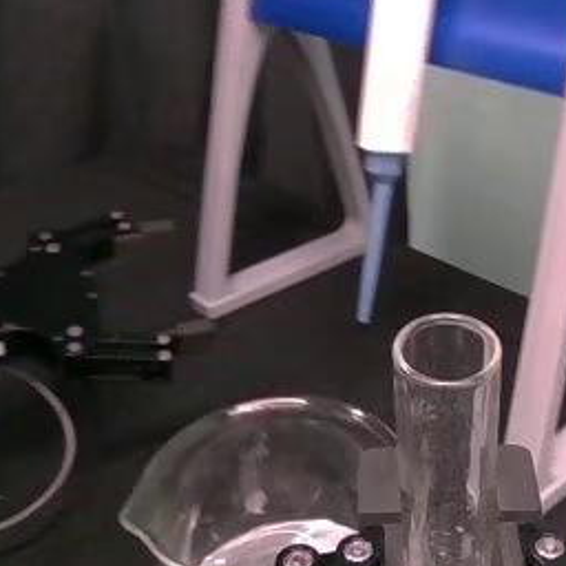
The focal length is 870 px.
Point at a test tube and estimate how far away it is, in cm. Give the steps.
Position in the image: (447, 352)
Endpoints: (401, 483), (496, 483)
Apparent size = 496 − 401 = 95 px
True size ≈ 1.6 cm
Depth = focal length × true size / apparent size = 870 × 1.6 / 95 = 14.7 cm
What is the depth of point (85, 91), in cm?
88.9
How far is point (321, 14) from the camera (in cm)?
52.3
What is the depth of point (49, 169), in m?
0.89
